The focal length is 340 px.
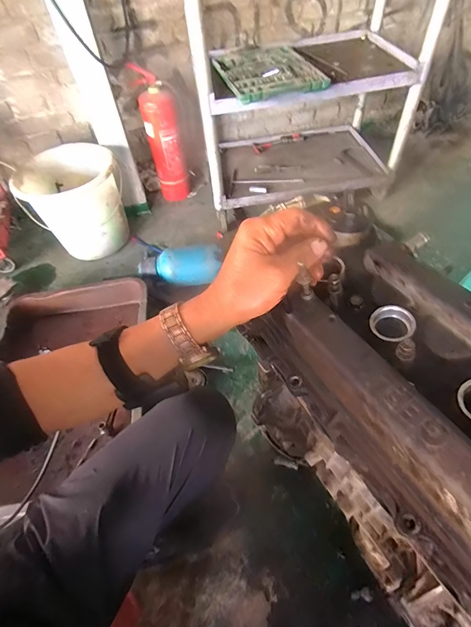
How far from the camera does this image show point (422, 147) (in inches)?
61.77

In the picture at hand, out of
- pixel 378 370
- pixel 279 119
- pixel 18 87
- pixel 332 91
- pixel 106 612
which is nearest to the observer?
pixel 378 370

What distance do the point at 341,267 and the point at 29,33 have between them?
1328 mm

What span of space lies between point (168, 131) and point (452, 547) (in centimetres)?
135.9

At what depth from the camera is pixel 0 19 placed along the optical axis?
1.018 m

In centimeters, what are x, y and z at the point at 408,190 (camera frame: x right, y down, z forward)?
(69.8, -49.9, 136.1)

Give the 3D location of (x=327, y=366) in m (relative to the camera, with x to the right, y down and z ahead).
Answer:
(0.081, 0.047, 0.295)

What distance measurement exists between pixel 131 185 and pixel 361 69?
3.021 feet

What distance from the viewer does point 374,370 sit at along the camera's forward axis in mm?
261

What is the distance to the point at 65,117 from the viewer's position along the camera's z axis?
49.14 inches

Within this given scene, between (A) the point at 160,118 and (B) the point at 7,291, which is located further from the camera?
(A) the point at 160,118

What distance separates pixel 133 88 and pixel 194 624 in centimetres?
149.4

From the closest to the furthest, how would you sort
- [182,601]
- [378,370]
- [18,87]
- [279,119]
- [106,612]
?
1. [378,370]
2. [106,612]
3. [182,601]
4. [18,87]
5. [279,119]

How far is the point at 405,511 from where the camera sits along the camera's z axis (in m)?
0.261

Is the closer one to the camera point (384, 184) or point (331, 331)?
point (331, 331)

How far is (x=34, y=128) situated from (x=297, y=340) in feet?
4.626

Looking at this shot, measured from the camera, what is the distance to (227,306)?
28.6 centimetres

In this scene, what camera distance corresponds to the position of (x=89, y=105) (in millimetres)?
1234

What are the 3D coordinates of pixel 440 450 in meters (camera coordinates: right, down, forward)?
(0.132, 0.088, 0.217)

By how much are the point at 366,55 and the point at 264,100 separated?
0.522 metres

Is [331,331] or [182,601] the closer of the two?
[331,331]

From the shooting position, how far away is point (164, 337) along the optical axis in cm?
31.5

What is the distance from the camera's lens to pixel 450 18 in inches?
52.19
